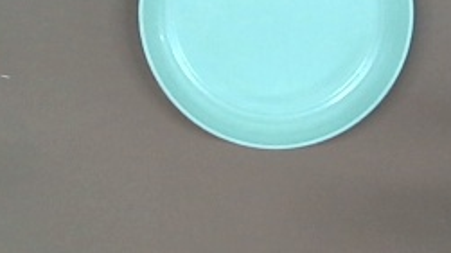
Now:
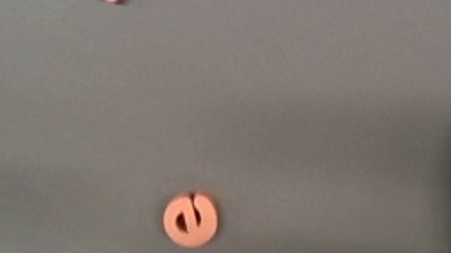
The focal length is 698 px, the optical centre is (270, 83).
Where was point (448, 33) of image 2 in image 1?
out of view
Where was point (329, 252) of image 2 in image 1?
[54, 63]
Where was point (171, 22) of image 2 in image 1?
out of view
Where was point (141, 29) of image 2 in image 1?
out of view
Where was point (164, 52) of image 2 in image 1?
out of view
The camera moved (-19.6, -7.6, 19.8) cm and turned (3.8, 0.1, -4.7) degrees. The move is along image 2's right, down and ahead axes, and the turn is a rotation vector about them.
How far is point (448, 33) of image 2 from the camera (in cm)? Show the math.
Same point in image 1: out of view, so can't triangulate
Depth: about 32.2 cm
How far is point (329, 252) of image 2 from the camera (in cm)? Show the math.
Same point in image 1: (54, 63)
Lens distortion: small
With the camera's turn undone = (54, 63) rotated by (-3.8, -0.1, 4.7) degrees = (53, 92)
Shift in x = 53 - 329 = -276 px
Pixels from centre = 53 - 270 = -217 px
Depth = (focal length * move right - pixels from centre * move ahead) / shift = (698 * (-19.6) - (-217) * 19.8) / (-276) = (-13680.8 - (-4296.6)) / (-276) = -9384.2 / (-276) = 34.0 cm
